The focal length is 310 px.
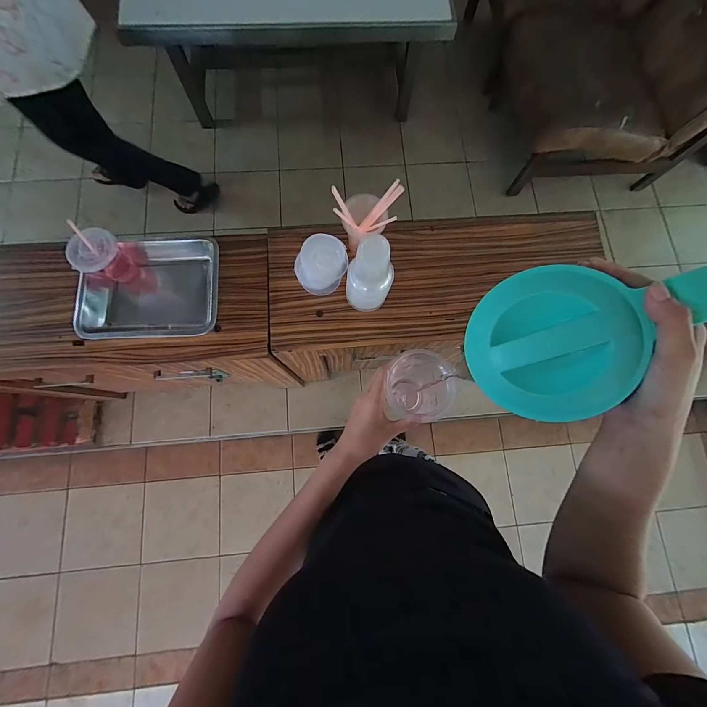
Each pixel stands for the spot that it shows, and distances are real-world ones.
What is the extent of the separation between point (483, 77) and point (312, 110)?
914 millimetres

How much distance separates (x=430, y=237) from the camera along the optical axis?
0.726 meters

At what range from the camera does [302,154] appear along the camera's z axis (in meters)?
1.471

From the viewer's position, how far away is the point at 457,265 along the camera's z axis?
2.412 feet

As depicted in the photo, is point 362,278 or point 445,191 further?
point 445,191

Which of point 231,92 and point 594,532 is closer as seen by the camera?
point 594,532

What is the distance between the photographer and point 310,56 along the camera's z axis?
4.812ft

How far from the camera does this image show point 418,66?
1.815 metres

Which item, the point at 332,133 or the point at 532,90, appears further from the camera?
the point at 332,133

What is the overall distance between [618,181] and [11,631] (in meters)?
2.971

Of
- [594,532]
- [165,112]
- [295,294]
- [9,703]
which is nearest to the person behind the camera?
[594,532]

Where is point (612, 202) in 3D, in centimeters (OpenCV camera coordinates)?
(118.7, -69.1, 141.6)

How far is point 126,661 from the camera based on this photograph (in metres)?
1.059

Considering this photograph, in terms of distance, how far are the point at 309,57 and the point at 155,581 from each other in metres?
2.326

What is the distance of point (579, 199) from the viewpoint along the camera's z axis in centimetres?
137.2

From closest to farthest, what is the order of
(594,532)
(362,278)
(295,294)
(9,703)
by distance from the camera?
(594,532)
(362,278)
(295,294)
(9,703)

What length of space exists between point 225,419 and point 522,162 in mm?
1608

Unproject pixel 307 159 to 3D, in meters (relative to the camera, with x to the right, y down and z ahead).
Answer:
(-0.220, -0.918, 1.463)

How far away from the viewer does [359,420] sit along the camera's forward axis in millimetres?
372

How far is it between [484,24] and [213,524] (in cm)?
264.3

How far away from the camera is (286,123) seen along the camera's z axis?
1504 mm

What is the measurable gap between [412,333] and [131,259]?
2.111ft

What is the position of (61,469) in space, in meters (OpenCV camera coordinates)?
(-1.118, 0.446, 1.184)
